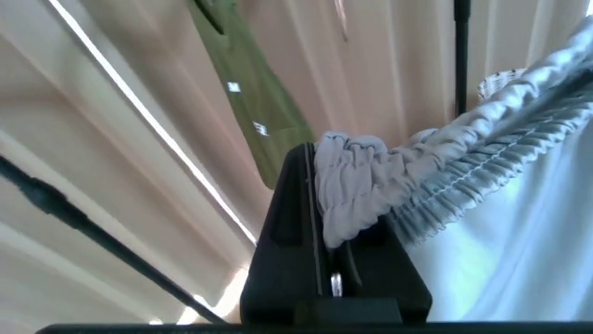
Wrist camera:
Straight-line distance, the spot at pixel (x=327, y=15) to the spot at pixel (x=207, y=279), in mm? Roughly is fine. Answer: ~883 millimetres
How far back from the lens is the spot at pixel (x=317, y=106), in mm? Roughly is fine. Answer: ~805 millimetres
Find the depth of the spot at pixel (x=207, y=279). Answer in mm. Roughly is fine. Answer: ~1025 millimetres
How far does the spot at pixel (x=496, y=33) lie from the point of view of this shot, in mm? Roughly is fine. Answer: ~872 millimetres
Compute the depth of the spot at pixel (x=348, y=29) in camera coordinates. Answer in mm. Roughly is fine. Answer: ~719 millimetres
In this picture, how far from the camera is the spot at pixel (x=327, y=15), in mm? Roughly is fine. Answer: ~683 millimetres
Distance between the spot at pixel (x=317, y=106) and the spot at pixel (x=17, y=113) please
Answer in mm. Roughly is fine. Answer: ~629 millimetres
